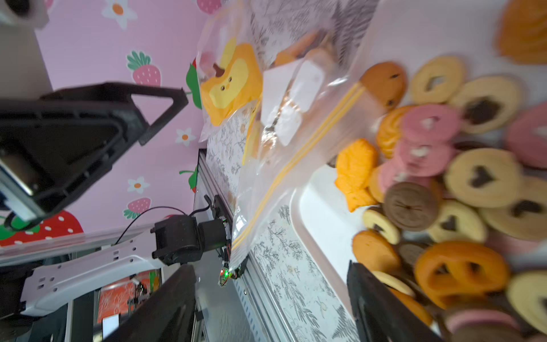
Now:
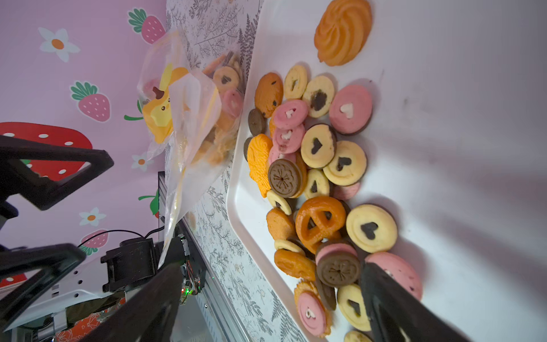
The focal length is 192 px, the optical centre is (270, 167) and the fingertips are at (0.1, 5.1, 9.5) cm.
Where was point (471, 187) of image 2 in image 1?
out of view
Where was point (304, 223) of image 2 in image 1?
[434, 269]
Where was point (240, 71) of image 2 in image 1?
[333, 55]
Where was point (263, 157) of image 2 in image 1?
[363, 167]
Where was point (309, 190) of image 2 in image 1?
[439, 225]
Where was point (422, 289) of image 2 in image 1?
out of view
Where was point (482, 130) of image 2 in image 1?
out of view
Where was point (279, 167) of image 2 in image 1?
[407, 192]
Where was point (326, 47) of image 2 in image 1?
[530, 36]
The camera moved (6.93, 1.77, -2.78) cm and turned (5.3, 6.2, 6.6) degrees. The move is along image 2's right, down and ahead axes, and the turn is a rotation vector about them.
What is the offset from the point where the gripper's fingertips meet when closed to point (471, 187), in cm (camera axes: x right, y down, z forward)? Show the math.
In image 1: out of view, so can't triangulate
Depth by eye ≈ 9.8 cm
Right of the camera = (x - centre x) * depth / focal length = (471 - 270) * 9.8 / 192 = 10.3 cm
Down from the camera = (y - centre y) * depth / focal length = (187 - 167) * 9.8 / 192 = 1.0 cm
From the fingertips = (right, down, depth) - fingertips = (10.3, 1.0, 9.8) - (0.1, 5.1, 9.5) = (10.2, -4.1, 0.3) cm
Between the fingers? no
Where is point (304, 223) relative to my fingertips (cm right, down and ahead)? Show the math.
In image 1: (434, 269)
Lens distortion: small
With the camera's turn undone = (434, 269) rotated by (-5.3, -6.2, -6.6) degrees = (418, 265)
Parallax in x = 418 - 304 = 114 px
Pixels from centre = 418 - 270 = 148 px
Depth = (focal length * move right - pixels from centre * move ahead) / parallax = (192 * 6.93 - 148 * (-2.78)) / 114 = (1330.56 - (-411.44)) / 114 = 1742 / 114 = 15.3 cm
Right of the camera ≈ 2.8 cm
Down from the camera ≈ 4.1 cm
From the fingertips = (right, down, depth) - fingertips = (2.8, 4.1, 15.3) - (0.1, 5.1, 9.5) = (2.7, -1.0, 5.8) cm
Between the fingers? no
